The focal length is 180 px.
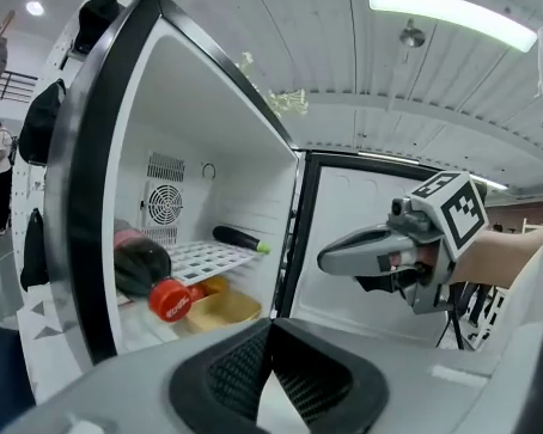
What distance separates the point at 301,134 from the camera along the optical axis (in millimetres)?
3939

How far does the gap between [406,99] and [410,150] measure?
1712 millimetres

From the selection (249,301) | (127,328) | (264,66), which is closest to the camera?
(127,328)

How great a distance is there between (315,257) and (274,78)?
2.913 m

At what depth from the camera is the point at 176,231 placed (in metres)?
0.388

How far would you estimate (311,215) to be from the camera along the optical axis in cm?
40.4

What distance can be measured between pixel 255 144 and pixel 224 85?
7.25 inches

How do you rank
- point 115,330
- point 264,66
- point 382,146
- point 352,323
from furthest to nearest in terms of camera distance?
point 382,146, point 264,66, point 352,323, point 115,330

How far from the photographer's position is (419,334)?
0.979ft

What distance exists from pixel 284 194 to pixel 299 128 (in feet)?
12.488

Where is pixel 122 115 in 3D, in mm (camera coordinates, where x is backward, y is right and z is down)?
(-87, -93, -66)

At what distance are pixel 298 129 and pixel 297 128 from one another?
2.22 inches

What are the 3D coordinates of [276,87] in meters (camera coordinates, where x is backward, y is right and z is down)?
(-2.588, 0.087, -2.074)

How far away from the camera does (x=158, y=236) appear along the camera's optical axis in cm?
34.2

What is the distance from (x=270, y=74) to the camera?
89.89 inches

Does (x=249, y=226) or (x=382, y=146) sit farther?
(x=382, y=146)

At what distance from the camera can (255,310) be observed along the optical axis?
1.434ft

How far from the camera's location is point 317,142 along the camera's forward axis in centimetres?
408.3

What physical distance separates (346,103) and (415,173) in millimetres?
2686

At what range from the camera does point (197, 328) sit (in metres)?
0.307

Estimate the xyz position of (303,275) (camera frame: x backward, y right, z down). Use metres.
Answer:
(-0.407, 0.075, 0.138)

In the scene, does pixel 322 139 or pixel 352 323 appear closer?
pixel 352 323

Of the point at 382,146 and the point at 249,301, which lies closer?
the point at 249,301
